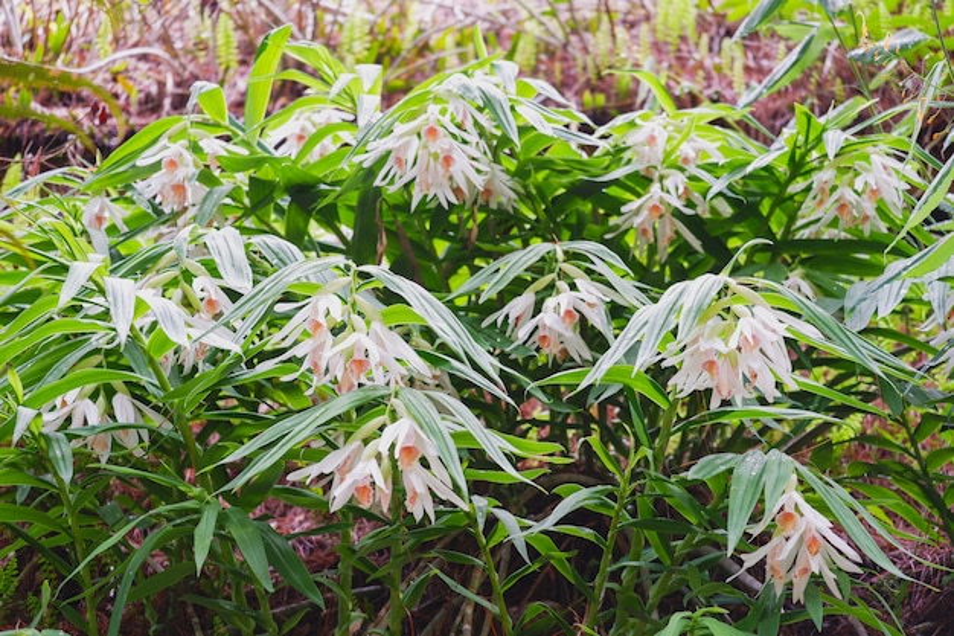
Q1. Estimate depth: the orchid flower cluster @ x=345, y=343. Use meters.
A1. Approx. 1.20 meters

Q2. how far is it the fern frond @ x=226, y=43 to the green leaf @ x=294, y=432
Use meters.
A2. Approx. 1.84 meters

Q3. Along its longest axis, how long is the orchid flower cluster @ x=345, y=343 in meters?
A3. Approx. 0.14 meters

Q4. depth from camera for the green leaf @ x=294, y=432
Use meters.
A4. Approx. 1.16 meters

Q5. How wide is the fern frond @ x=226, y=43 from the gripper's point of view in meters?
A5. Approx. 0.04 meters

